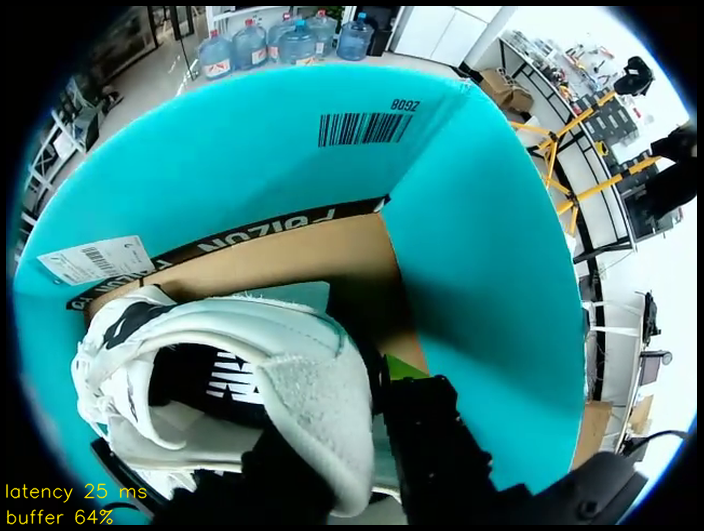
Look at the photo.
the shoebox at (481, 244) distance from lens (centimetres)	10
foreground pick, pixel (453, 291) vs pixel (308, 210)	pixel (453, 291)
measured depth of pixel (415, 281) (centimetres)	17
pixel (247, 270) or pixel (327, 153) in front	pixel (327, 153)
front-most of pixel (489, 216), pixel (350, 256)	pixel (489, 216)
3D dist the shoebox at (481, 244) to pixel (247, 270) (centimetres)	17
